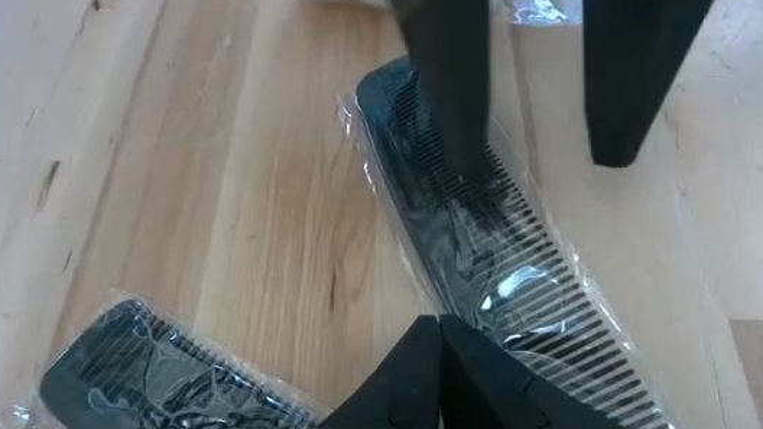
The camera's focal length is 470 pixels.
How far should you strafe to line up with the wrapped comb near (497, 265)?
14 millimetres to the right
Along the tool's pointing axis, how far past the tip is the wrapped comb near (497, 265)?
about 14 millimetres
